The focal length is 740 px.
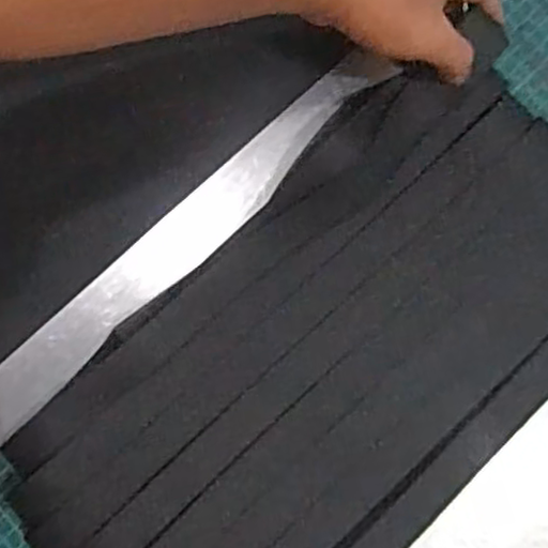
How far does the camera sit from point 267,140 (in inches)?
18.99

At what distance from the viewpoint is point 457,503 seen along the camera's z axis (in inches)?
19.03

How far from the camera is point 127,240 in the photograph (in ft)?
1.546

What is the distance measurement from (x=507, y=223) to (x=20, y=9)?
33.2cm

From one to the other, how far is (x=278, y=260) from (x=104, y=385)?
0.133 m

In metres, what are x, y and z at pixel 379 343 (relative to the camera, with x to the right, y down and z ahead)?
(0.063, 0.041, 0.476)

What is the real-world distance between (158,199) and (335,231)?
11.6 cm

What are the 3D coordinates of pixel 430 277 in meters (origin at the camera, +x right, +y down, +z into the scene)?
(0.096, 0.000, 0.482)

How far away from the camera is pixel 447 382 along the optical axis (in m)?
0.479

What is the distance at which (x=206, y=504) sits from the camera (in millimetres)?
456

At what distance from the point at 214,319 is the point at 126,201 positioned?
0.319ft

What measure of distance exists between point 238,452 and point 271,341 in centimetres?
6.9

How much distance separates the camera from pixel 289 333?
18.51 inches

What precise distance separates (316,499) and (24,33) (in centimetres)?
31.7

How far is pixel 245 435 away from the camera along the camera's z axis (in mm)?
465

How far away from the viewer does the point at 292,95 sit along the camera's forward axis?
48.1 centimetres

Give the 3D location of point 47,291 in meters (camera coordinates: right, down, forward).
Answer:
(-0.148, 0.011, 0.469)

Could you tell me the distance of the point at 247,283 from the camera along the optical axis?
467 millimetres
